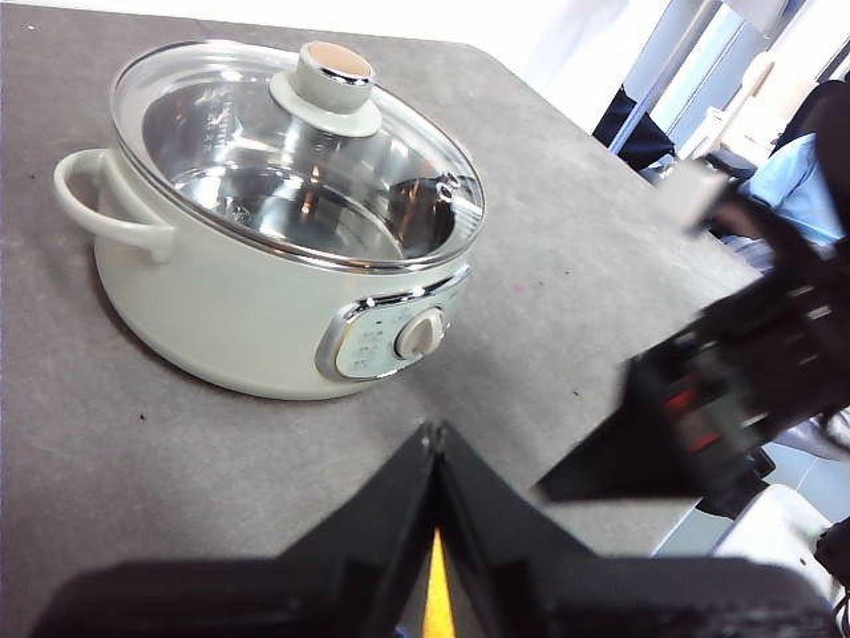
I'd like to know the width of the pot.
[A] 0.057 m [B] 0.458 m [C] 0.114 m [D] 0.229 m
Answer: [D]
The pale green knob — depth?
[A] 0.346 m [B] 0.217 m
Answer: [A]
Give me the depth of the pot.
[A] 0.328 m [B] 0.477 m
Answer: [A]
